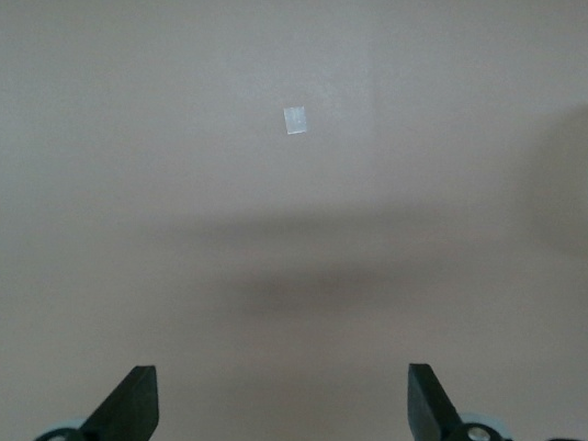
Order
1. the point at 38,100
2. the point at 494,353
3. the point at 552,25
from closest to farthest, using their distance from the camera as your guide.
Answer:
1. the point at 552,25
2. the point at 38,100
3. the point at 494,353

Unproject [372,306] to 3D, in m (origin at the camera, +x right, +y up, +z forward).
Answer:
(0.100, -0.109, 0.538)

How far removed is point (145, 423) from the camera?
0.144 m

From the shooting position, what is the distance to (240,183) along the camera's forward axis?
1.693 ft

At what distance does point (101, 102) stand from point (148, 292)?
0.238 m

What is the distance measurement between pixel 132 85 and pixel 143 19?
0.246 feet

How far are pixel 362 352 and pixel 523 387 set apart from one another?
8.69 inches

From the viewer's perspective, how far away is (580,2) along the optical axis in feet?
1.516

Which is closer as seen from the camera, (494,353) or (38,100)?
(38,100)

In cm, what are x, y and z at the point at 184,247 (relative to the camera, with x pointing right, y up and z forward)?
(-13.5, -3.3, 53.4)

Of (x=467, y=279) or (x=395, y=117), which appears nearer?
(x=395, y=117)

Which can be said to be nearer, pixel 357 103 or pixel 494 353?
pixel 357 103

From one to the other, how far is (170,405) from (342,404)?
230 mm

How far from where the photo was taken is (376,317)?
54.0cm

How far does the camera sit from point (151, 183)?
52.1 cm

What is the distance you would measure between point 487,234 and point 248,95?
0.335m

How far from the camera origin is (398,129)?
497 millimetres

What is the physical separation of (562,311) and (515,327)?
0.063m

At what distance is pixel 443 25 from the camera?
1.553 feet

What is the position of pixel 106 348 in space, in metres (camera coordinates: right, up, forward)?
(-0.243, -0.166, 0.563)

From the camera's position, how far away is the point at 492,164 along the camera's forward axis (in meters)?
0.500

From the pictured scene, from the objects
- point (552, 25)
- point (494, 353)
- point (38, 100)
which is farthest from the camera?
point (494, 353)

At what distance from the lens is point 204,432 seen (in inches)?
22.87
